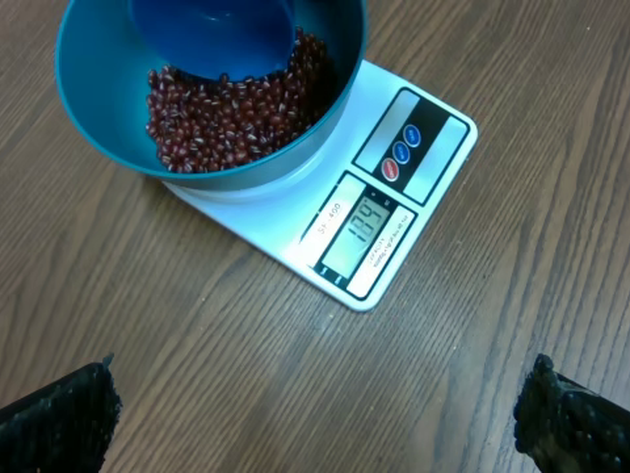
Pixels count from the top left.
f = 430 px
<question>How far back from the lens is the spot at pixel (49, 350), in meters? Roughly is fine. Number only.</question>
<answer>0.30</answer>
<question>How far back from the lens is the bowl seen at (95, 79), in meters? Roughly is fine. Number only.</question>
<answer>0.25</answer>
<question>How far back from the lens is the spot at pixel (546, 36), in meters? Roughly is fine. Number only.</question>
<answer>0.31</answer>
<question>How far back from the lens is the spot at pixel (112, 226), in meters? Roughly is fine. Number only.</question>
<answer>0.32</answer>
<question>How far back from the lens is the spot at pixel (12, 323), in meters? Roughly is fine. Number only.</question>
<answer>0.30</answer>
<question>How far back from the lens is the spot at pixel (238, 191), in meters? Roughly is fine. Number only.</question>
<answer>0.24</answer>
